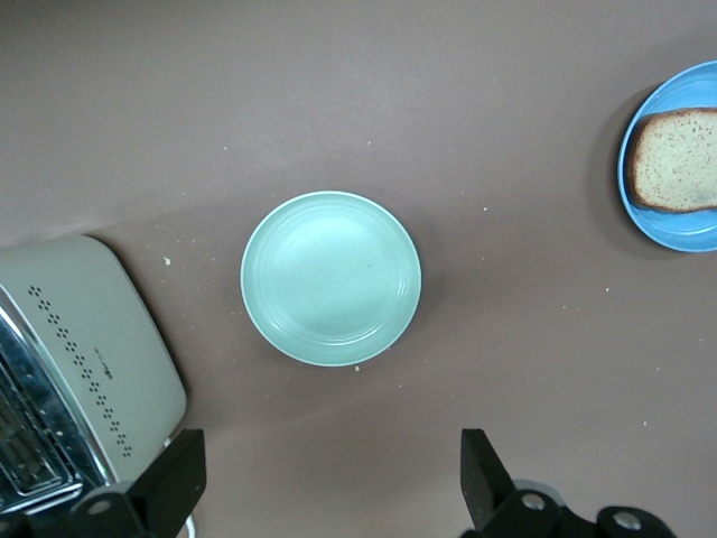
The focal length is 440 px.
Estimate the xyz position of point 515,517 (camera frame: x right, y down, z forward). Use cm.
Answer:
(3.5, 5.6, 9.8)

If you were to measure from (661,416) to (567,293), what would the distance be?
0.216 m

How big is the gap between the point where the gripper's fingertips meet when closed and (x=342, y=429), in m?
0.403

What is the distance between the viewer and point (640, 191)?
0.459 meters

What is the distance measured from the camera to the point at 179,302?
0.503 m

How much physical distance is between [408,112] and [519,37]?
0.450 ft

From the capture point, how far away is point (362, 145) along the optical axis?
1.541ft

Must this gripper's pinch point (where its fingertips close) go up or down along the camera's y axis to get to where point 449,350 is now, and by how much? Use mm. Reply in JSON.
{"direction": "down", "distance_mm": 30}

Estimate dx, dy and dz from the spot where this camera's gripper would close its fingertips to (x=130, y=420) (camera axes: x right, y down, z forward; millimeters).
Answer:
(-203, 73, 233)

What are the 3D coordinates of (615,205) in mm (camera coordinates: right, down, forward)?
(288, -78, 490)

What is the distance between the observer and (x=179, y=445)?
0.444 ft

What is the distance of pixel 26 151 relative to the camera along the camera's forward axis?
462 millimetres

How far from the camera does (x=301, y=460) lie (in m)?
0.552

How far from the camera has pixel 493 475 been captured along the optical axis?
0.117 meters

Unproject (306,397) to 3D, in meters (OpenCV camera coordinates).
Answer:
(-0.068, 0.152, 0.533)

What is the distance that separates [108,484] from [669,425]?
25.10 inches

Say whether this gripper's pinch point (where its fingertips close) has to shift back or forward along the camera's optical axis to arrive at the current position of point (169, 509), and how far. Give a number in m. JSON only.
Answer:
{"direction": "back", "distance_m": 0.042}

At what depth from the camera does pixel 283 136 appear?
46.6 centimetres

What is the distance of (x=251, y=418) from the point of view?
0.538m

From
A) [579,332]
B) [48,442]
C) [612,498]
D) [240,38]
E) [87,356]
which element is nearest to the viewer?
[48,442]

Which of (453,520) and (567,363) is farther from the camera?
(453,520)

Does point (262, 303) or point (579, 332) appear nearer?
point (262, 303)

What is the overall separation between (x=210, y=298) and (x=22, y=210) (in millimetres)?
224

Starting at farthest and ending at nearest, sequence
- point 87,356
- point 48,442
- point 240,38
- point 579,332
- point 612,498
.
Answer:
point 612,498, point 579,332, point 240,38, point 87,356, point 48,442

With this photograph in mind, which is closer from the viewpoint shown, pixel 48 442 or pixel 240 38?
pixel 48 442

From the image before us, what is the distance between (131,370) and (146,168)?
21.4 cm

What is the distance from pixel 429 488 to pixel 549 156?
0.436 meters
